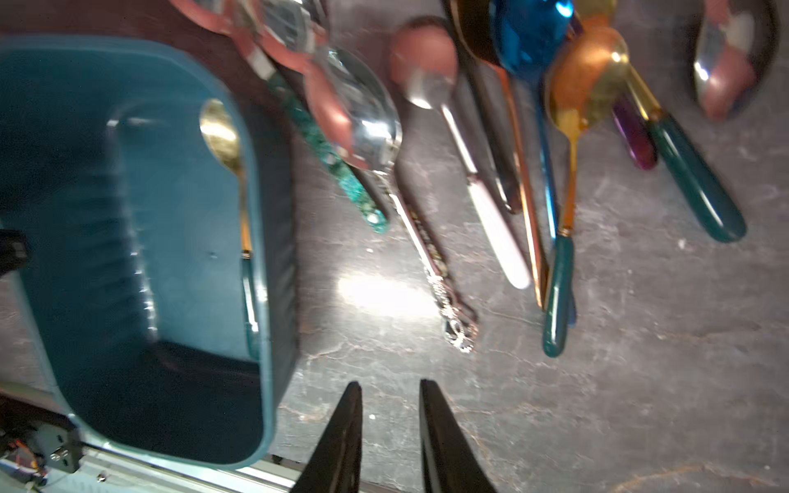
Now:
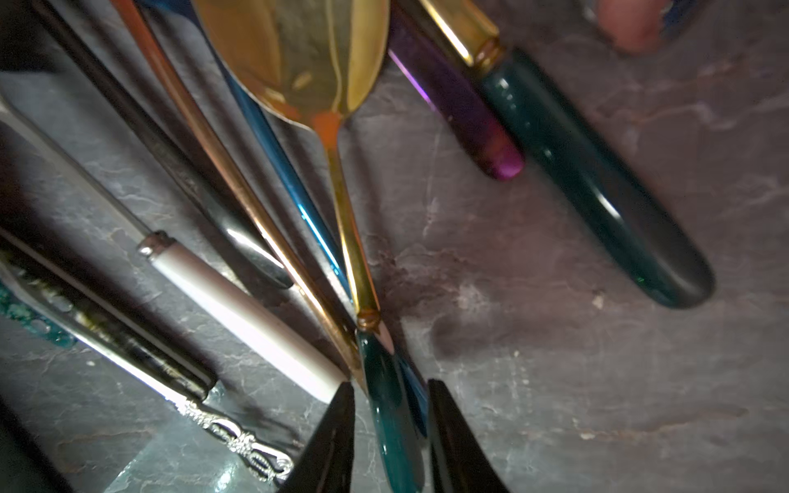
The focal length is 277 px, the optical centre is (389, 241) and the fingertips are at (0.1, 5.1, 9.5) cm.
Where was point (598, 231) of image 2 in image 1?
[689, 199]
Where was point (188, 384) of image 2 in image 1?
[439, 264]
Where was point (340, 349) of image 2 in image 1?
[533, 255]
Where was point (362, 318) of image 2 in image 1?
[564, 228]
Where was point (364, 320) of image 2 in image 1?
[565, 229]
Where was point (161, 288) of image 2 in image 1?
[439, 207]
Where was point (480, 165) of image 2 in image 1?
[635, 162]
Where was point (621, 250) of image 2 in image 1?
[700, 210]
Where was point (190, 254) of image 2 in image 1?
[487, 187]
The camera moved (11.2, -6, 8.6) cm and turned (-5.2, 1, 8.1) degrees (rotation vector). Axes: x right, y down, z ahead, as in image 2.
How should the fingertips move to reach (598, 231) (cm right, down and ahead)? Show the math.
In image 1: (689, 199)
Lens distortion: small
With the camera's turn undone = (689, 199) rotated by (5.2, -1, -8.1) degrees = (675, 132)
Shift in y = 132 − 231 = -99 px
Pixels from centre = 132 − 241 = -109 px
Depth = (focal length × move down − pixels from centre × move ahead) / shift = (277 × (-6) − (-109) × 8.6) / (-99) = (-1662 − (-937.4)) / (-99) = -724.6 / (-99) = 7.3 cm
Right of the camera = (x − centre x) × depth / focal length = (598 − 389) × 7.3 / 277 = 5.5 cm
Down from the camera = (y − centre y) × depth / focal length = (231 − 241) × 7.3 / 277 = -0.3 cm
Offset = (right, down, depth) − fingertips = (5.5, -0.3, 7.3) − (0.1, 5.1, 9.5) = (5.4, -5.4, -2.2) cm
Between the fingers? no
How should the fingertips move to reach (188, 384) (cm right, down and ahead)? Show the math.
In image 1: (439, 264)
Lens distortion: small
With the camera's turn undone = (439, 264) rotated by (5.2, -1, -8.1) degrees = (435, 232)
Shift in x = 435 − 188 = 247 px
Pixels from centre = 435 − 389 = 46 px
Depth = (focal length × move right − pixels from centre × move ahead) / shift = (277 × 11.2 − 46 × 8.6) / 247 = (3102.4 − 395.6) / 247 = 2706.8 / 247 = 11.0 cm
Right of the camera ≈ -8.0 cm
Down from the camera ≈ 5.3 cm
Offset = (right, down, depth) − fingertips = (-8.0, 5.3, 11.0) − (0.1, 5.1, 9.5) = (-8.1, 0.2, 1.5) cm
Between the fingers? no
